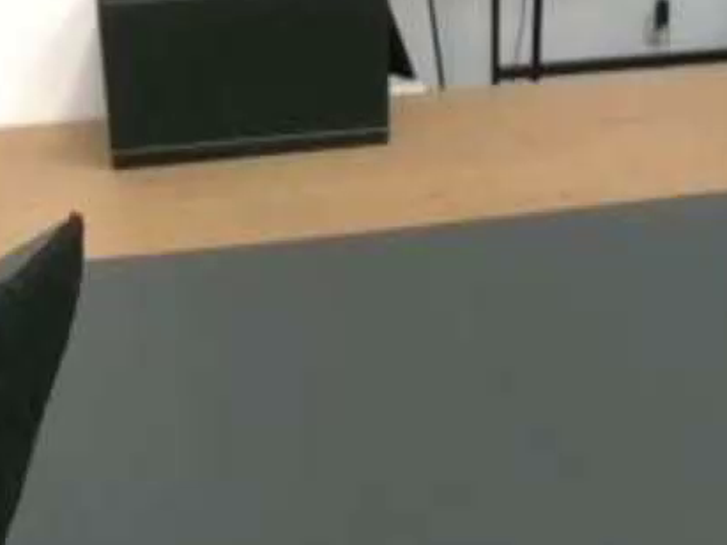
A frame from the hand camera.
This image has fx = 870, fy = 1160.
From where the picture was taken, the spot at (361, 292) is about 45.6 cm away.
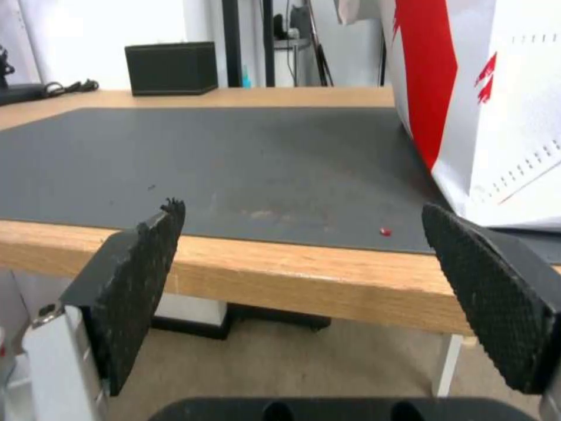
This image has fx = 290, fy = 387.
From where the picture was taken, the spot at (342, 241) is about 23.7 cm away.
